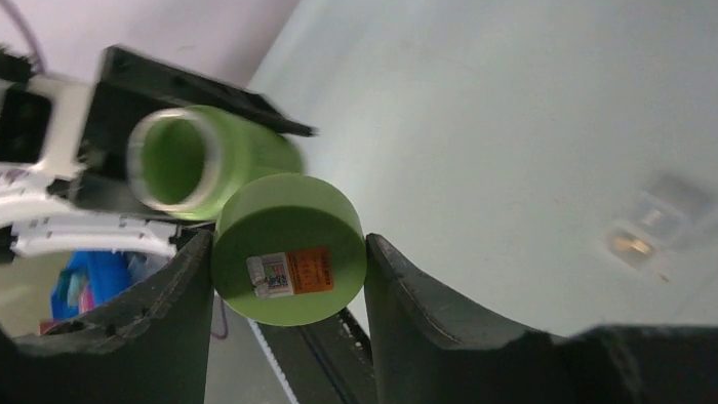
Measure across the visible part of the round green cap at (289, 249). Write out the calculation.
Actual span ≈ 4.8 cm
Edge pixels: (289, 173), (289, 326)
Span in the image = 326 - 173 = 153 px
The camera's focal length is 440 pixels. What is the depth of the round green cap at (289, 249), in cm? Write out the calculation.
Depth = focal length · actual span / span in the image = 440 · 4.8 / 153 = 13.8 cm
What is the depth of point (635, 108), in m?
0.383
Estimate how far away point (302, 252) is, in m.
0.129
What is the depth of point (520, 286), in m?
0.414
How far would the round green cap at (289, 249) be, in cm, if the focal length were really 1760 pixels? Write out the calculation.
Depth = focal length · actual span / span in the image = 1760 · 4.8 / 153 = 55.2 cm
